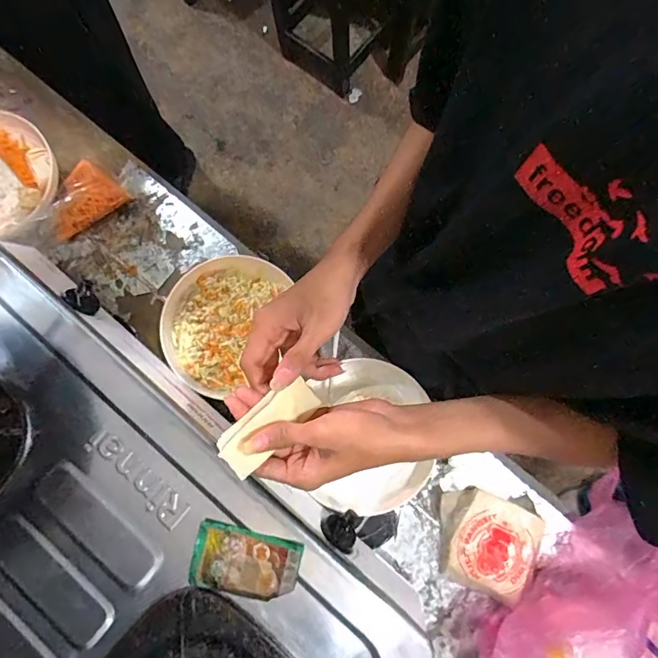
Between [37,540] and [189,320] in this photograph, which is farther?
[189,320]

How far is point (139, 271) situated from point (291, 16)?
4.172 ft

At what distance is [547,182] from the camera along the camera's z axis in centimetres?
24.3

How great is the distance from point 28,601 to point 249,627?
21.9cm

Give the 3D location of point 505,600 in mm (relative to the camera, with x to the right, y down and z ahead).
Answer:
(214, 329, 534)

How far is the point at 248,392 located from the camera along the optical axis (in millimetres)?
375

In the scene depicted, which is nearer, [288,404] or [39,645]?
[288,404]

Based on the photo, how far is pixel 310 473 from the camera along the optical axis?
1.156 ft

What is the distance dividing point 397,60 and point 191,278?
1.173 m

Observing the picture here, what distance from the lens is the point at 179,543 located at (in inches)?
17.88

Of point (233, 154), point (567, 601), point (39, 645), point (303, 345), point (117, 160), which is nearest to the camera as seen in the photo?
point (303, 345)

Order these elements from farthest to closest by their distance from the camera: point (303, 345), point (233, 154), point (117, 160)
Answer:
point (233, 154), point (117, 160), point (303, 345)

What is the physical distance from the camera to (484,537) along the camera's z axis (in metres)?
0.539

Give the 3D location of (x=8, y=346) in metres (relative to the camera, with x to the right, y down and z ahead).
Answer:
(-0.351, 0.019, 0.482)

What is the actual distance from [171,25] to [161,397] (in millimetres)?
1493

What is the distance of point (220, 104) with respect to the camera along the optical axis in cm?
150.2

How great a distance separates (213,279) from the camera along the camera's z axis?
607mm

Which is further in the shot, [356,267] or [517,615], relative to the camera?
[517,615]

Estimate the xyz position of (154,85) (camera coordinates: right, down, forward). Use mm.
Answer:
(-575, -803, 1457)

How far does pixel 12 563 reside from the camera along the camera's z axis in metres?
0.437

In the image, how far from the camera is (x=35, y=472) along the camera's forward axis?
18.13 inches

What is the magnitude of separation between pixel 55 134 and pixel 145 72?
994mm

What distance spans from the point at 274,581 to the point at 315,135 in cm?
137.0
